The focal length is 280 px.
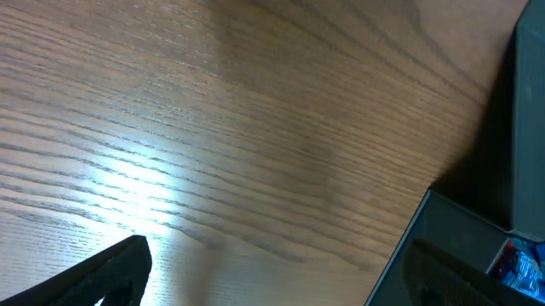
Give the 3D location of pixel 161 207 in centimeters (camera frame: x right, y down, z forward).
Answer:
(-9.2, 4.4, 22.4)

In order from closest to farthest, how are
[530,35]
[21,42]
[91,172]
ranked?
[21,42], [91,172], [530,35]

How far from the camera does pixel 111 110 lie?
19.4 centimetres

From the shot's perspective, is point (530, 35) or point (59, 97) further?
point (530, 35)

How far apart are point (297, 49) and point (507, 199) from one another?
19.6cm

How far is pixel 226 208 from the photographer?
23.6 centimetres

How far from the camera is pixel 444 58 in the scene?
0.237 m

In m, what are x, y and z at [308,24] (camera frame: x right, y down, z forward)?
(0.025, -0.096, 0.205)

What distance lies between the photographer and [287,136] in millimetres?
228

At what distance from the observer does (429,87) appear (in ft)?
0.795

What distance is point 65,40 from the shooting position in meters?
0.176

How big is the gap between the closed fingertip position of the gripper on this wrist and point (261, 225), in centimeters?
15.7

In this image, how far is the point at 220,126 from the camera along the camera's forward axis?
214 mm

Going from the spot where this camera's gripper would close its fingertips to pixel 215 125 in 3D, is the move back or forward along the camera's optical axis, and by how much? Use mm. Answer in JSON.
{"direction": "forward", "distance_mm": 117}

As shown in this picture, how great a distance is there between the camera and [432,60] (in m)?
0.235

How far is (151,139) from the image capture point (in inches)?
8.10

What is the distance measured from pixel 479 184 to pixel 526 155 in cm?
7.8

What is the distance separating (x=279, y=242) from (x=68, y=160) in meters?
0.183

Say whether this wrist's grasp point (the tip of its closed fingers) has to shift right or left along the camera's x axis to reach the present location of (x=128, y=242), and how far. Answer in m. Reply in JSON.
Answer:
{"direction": "left", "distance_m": 0.044}

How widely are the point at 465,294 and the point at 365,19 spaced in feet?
0.667

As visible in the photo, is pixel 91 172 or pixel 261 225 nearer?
pixel 91 172

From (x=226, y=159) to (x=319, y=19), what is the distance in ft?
0.421

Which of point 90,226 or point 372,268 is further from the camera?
point 372,268

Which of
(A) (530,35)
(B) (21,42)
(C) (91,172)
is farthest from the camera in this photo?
(A) (530,35)

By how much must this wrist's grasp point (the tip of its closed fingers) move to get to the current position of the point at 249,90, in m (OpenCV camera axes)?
(-0.018, -0.082, 0.115)

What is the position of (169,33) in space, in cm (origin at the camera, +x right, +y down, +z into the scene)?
(-7.2, -8.2, 18.7)

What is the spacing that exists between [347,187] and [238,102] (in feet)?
0.411
